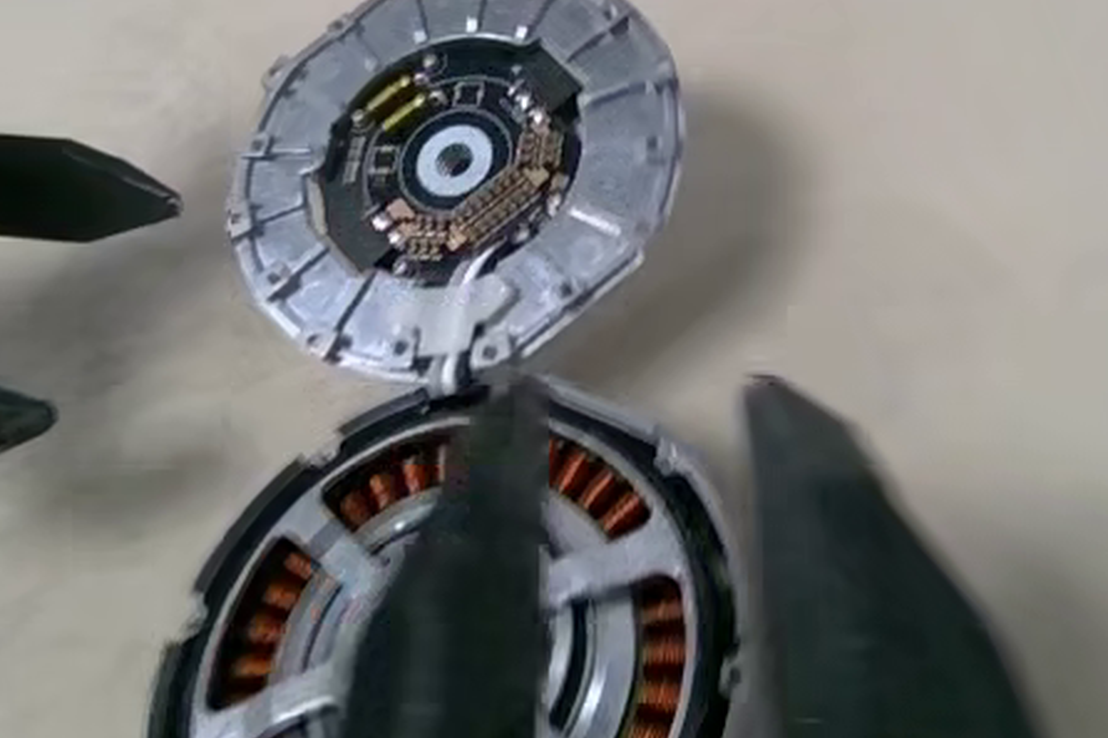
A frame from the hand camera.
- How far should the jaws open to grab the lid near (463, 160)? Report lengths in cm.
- It's about 8.2 cm across.
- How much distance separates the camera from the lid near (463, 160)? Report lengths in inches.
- About 6.8 in.
